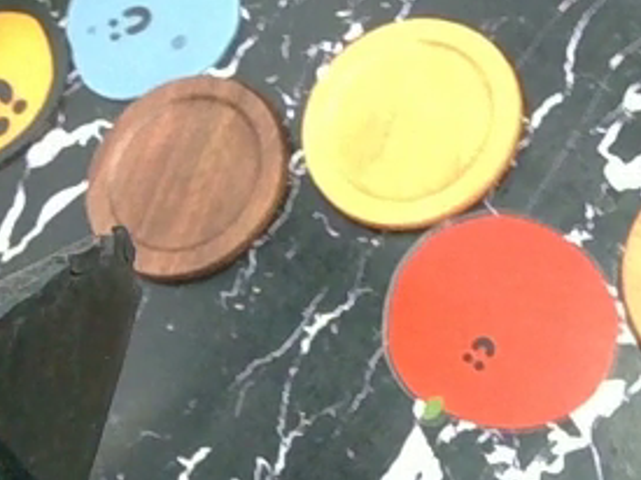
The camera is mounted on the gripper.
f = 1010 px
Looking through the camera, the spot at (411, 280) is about 38.3 cm away.
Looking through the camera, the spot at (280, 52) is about 43.8 cm away.
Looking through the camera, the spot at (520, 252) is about 37.0 cm away.
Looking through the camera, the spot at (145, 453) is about 40.4 cm away.
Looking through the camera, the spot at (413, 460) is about 36.5 cm away.
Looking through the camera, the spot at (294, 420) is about 38.5 cm away.
